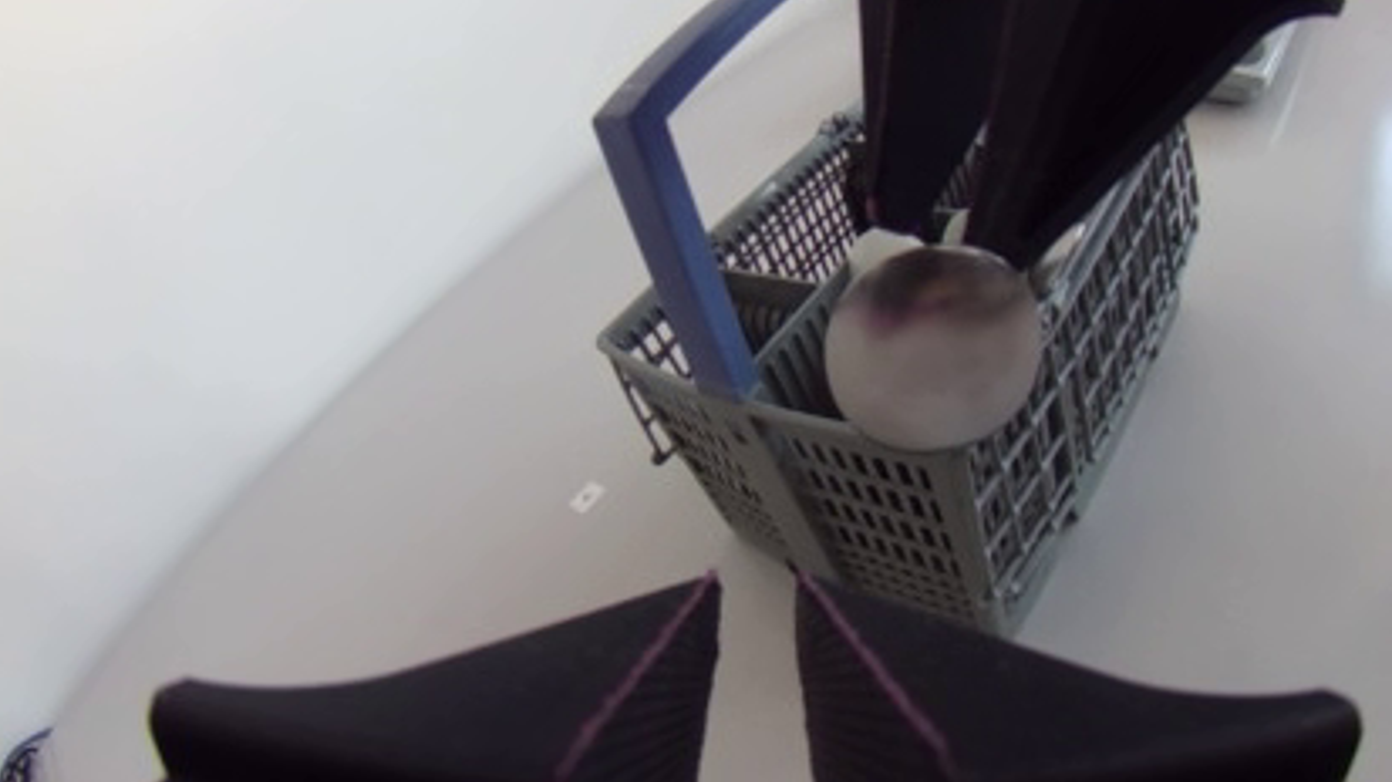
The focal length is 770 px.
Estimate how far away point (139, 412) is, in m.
0.509
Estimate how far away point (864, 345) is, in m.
0.135
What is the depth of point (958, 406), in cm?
13.5
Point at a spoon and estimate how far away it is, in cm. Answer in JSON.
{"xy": [925, 342], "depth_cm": 13.0}
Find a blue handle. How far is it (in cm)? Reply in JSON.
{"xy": [689, 214], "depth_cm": 18.8}
